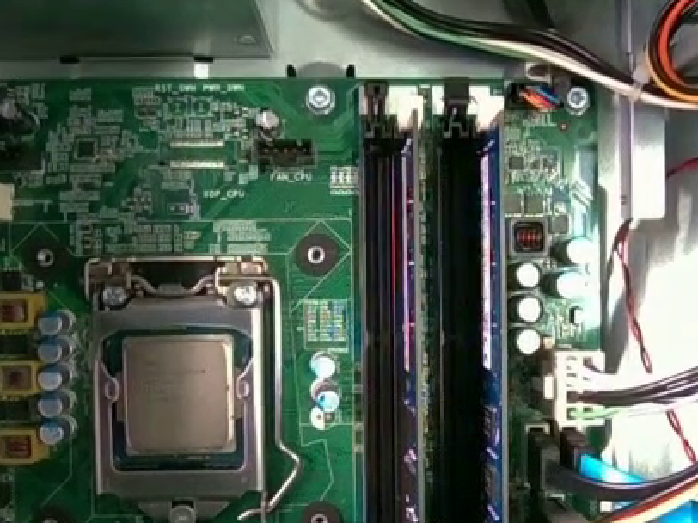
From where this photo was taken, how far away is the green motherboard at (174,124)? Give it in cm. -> Roughly 19.0cm.
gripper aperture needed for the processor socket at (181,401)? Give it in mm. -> Roughly 30mm.
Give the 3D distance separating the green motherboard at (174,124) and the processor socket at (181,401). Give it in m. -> Roughly 0.077m.
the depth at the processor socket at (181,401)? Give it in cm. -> Roughly 18.5cm.
